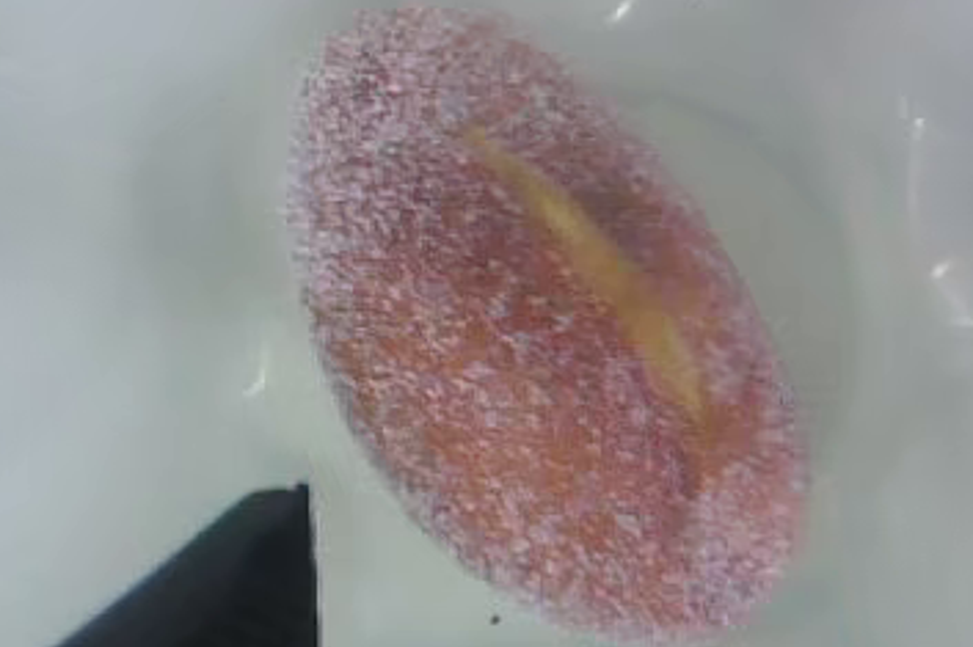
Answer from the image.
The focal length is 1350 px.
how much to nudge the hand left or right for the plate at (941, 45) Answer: Right by 0.045 meters.
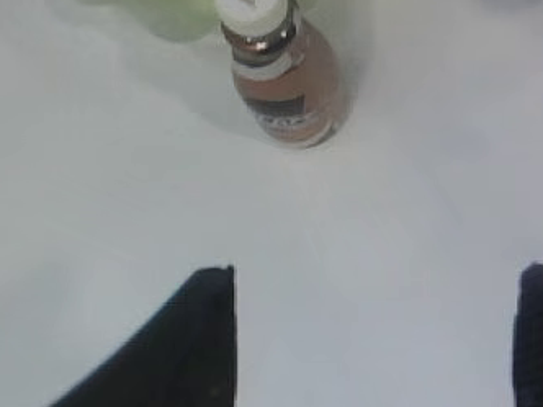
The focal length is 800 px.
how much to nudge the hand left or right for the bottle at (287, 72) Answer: Left by 0.040 meters.
